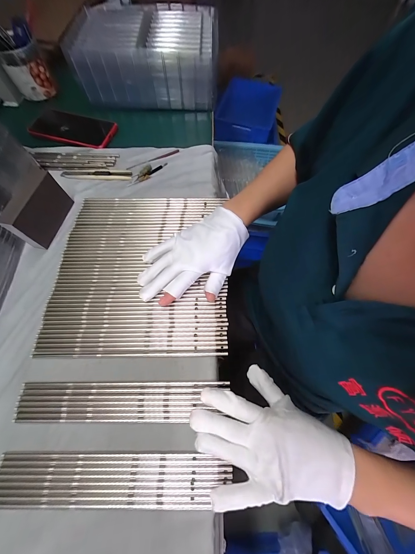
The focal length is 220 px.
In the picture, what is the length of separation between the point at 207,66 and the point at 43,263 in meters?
0.461

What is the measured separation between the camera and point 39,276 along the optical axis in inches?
13.04

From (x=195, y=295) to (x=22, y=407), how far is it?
0.805ft

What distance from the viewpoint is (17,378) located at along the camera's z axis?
0.282 metres

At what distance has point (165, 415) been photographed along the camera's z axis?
0.879ft

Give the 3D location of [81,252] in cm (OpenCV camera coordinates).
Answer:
(-19.7, -3.9, 34.6)

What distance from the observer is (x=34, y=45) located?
0.382 m

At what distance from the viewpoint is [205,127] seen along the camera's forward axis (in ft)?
1.577

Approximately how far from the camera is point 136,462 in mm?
253

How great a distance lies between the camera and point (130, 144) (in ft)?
1.677

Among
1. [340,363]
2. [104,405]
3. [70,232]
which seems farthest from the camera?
[70,232]

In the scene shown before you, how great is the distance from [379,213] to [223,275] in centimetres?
18.5

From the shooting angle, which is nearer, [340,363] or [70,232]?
[340,363]

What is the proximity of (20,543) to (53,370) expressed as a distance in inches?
6.11

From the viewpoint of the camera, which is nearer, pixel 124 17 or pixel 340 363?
pixel 340 363

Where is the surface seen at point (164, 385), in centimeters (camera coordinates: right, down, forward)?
(-5.4, 13.4, 28.0)

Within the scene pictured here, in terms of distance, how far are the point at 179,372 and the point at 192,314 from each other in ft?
0.249

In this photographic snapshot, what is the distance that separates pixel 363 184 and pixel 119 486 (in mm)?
371

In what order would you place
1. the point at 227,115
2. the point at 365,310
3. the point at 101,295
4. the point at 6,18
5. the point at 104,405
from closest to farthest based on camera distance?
1. the point at 365,310
2. the point at 104,405
3. the point at 101,295
4. the point at 6,18
5. the point at 227,115

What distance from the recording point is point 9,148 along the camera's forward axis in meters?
0.328

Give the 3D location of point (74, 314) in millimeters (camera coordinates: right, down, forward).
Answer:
(-186, 52, 311)

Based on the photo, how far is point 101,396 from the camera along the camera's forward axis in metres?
0.275

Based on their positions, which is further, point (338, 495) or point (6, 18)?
point (6, 18)
